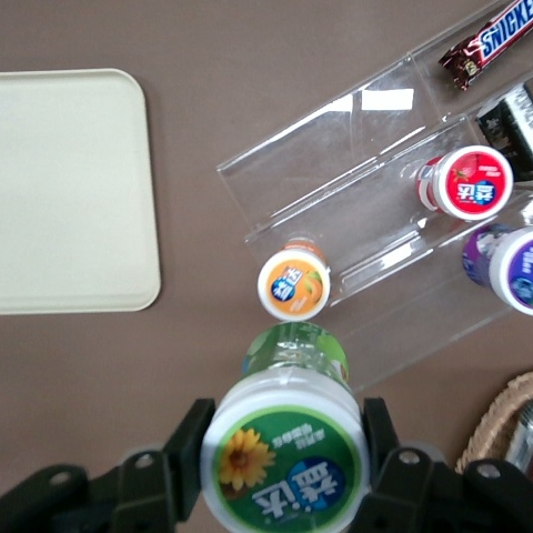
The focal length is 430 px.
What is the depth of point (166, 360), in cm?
51.0
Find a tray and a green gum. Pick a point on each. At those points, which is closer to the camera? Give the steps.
Tray: pixel (48, 189), depth ≈ 48.1 cm
Green gum: pixel (282, 456), depth ≈ 12.7 cm
Compare the depths: 12.7 < 48.1
Closer: green gum
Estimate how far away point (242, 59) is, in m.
0.459
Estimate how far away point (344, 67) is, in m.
0.459
